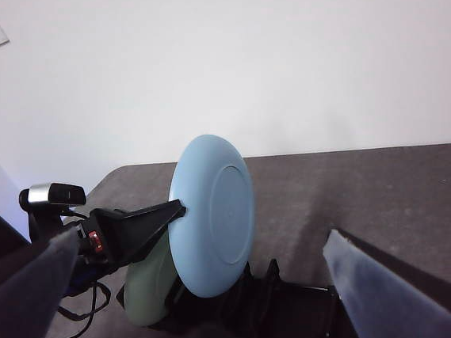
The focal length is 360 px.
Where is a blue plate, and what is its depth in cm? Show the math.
Position in the image: (210, 241)
Edges: (211, 135), (211, 296)
Apparent size = 296 − 135 = 161 px
Actual size ≈ 17.9 cm
Depth = focal length × actual size / apparent size = 360 × 17.9 / 161 = 40.0 cm
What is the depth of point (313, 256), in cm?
61.2
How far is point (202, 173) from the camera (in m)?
0.379
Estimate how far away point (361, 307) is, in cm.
10.7
